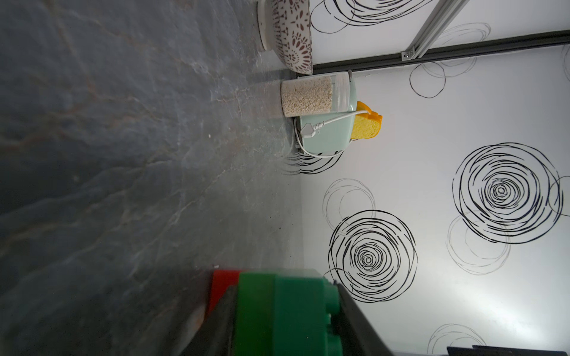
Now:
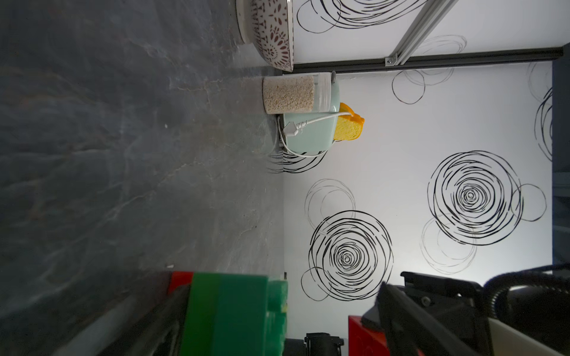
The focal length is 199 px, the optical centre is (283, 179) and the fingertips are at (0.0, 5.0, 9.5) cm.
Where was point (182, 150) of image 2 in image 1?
[221, 157]
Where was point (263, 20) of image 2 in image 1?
[285, 27]
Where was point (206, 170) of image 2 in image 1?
[240, 175]
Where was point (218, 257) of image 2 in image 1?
[252, 258]
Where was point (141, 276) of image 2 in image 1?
[196, 275]
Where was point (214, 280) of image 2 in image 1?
[268, 281]
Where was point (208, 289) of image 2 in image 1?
[262, 288]
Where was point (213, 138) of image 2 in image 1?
[244, 144]
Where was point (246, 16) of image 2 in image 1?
[267, 25]
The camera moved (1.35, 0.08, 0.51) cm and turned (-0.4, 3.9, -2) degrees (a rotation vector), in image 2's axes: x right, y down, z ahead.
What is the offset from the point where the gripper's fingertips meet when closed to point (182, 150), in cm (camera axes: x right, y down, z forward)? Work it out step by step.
Match in image 1: (221, 157)
Lens distortion: small
With the camera's turn undone = (221, 157) rotated by (0.4, -3.9, 2) degrees = (207, 153)
Parallax in x = 207 - 182 = 25 px
Pixels from centre = 207 - 283 = -76 px
Depth = (focal length · move right - pixels from centre · move ahead) / parallax = (199 · 1.35 - (-76) · 0.51) / 25 = (268.65 - (-38.76)) / 25 = 307.41 / 25 = 12.3 cm
Right of the camera = (x - centre x) · depth / focal length = (182 - 283) · 12.3 / 199 = -6.2 cm
Down from the camera = (y - centre y) · depth / focal length = (150 - 179) · 12.3 / 199 = -1.8 cm
From the fingertips = (right, down, depth) - fingertips = (-6.2, -1.8, 12.3) - (0.0, 5.0, 9.5) = (-6.2, -6.8, 2.8) cm
Is that point where the fingertips would close? no
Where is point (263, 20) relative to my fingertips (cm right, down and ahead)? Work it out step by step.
Match in image 1: (285, 27)
Lens distortion: small
With the camera's turn undone = (285, 27) rotated by (0.4, -3.9, 2) degrees = (277, 25)
Parallax in x = 277 - 263 = 14 px
Pixels from centre = 277 - 283 = -6 px
Depth = (focal length · move right - pixels from centre · move ahead) / parallax = (199 · 1.35 - (-6) · 0.51) / 14 = (268.65 - (-3.06)) / 14 = 271.71 / 14 = 19.4 cm
Right of the camera ≈ -1.9 cm
Down from the camera ≈ -14.6 cm
From the fingertips = (right, down, depth) - fingertips = (-1.9, -14.6, 19.4) - (0.0, 5.0, 9.5) = (-1.9, -19.6, 9.9) cm
Is that point where the fingertips would close? no
